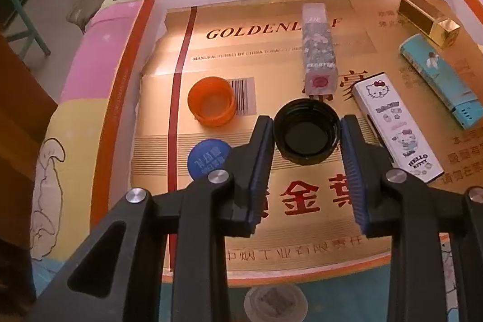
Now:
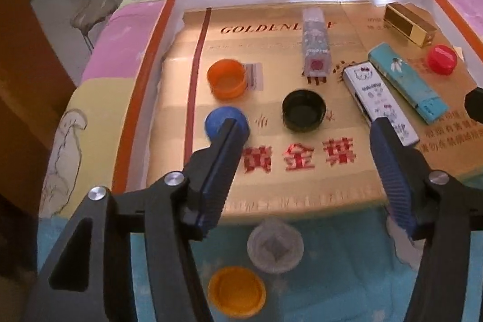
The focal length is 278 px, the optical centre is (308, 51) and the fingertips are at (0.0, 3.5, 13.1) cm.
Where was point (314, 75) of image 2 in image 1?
[317, 93]
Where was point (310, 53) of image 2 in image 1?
[311, 68]
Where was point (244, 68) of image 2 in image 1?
[232, 87]
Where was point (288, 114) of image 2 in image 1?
[288, 137]
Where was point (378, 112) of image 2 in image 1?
[396, 141]
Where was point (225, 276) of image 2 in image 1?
out of view
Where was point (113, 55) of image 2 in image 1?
[90, 71]
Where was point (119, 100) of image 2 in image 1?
[93, 128]
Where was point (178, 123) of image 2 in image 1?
[159, 156]
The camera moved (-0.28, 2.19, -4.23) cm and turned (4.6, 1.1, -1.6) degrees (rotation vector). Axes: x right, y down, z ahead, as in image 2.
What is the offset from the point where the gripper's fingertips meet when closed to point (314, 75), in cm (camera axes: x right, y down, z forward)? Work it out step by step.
Same point in image 1: (317, 93)
Lens distortion: small
With the camera's turn undone = (317, 93) rotated by (-4.6, -1.1, 1.6) degrees = (310, 116)
Disparity in y = 116 − 75 = 41 px
Pixels from centre = 116 − 51 = 65 px
Depth = (focal length × move down − pixels from centre × move ahead) ÷ disparity = (278 × 2.19 − 65 × (-4.23)) ÷ 41 = (608.82 − (-274.95)) ÷ 41 = 883.77 ÷ 41 = 21.6 cm
Right of the camera = (x − centre x) × depth ÷ focal length = (314 − 308) × 21.6 ÷ 278 = 0.5 cm
Down from the camera = (y − centre y) × depth ÷ focal length = (75 − 51) × 21.6 ÷ 278 = 1.9 cm
Offset = (right, down, depth) − fingertips = (0.5, 1.9, 21.6) − (0.0, 3.5, 13.1) = (0.5, -1.6, 8.5) cm
If I closed now, would that point be between the fingertips? no
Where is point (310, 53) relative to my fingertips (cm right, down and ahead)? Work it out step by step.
Same point in image 1: (311, 68)
Lens distortion: small
With the camera's turn undone = (311, 68) rotated by (-4.6, -1.1, 1.6) degrees = (305, 91)
Disparity in y = 91 − 53 = 38 px
Pixels from centre = 91 − 51 = 40 px
Depth = (focal length × move down − pixels from centre × move ahead) ÷ disparity = (278 × 2.19 − 40 × (-4.23)) ÷ 38 = (608.82 − (-169.2)) ÷ 38 = 778.02 ÷ 38 = 20.5 cm
Right of the camera = (x − centre x) × depth ÷ focal length = (310 − 308) × 20.5 ÷ 278 = 0.1 cm
Down from the camera = (y − centre y) × depth ÷ focal length = (53 − 51) × 20.5 ÷ 278 = 0.1 cm
Offset = (right, down, depth) − fingertips = (0.1, 0.1, 20.5) − (0.0, 3.5, 13.1) = (0.1, -3.4, 7.4) cm
If I closed now, would that point be between the fingertips? no
